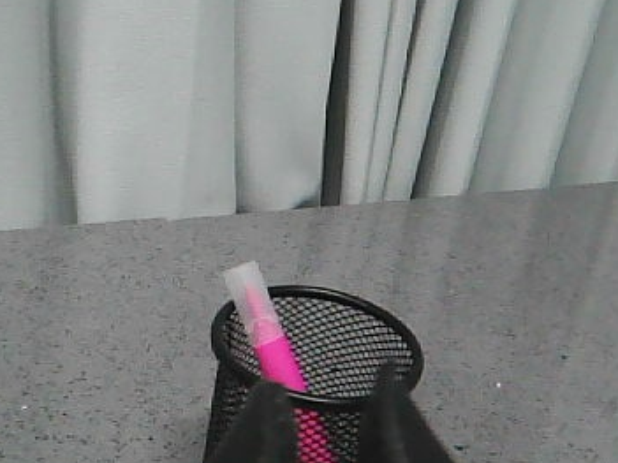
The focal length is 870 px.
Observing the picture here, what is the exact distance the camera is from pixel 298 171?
0.773 metres

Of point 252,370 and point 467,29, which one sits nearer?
point 252,370

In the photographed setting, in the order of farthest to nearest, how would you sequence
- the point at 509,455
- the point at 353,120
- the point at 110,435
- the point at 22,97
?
1. the point at 353,120
2. the point at 22,97
3. the point at 509,455
4. the point at 110,435

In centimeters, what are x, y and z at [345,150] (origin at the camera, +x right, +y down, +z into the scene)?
(3.3, -7.3, 77.6)

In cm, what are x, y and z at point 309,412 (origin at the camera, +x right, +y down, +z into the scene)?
(0.0, 6.9, 33.2)

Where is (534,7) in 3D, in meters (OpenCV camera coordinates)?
(0.214, -0.212, 0.812)

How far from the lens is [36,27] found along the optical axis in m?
0.582

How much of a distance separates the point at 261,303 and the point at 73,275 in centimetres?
24.6

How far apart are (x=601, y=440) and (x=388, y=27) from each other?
0.385 metres

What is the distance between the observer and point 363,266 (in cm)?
65.7

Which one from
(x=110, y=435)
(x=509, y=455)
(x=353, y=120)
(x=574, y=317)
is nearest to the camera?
(x=110, y=435)

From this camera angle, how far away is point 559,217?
0.826 m

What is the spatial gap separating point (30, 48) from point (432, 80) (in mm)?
362

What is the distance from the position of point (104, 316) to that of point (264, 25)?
0.917ft

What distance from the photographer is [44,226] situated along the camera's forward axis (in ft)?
2.068

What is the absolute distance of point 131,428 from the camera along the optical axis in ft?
1.462

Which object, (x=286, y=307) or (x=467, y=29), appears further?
(x=467, y=29)

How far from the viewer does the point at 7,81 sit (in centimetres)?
57.1

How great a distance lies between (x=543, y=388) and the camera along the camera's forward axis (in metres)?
0.543

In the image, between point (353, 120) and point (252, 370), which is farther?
point (353, 120)

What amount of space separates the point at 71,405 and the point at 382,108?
41.2 centimetres

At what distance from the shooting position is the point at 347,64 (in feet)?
2.445

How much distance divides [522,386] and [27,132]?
14.45 inches
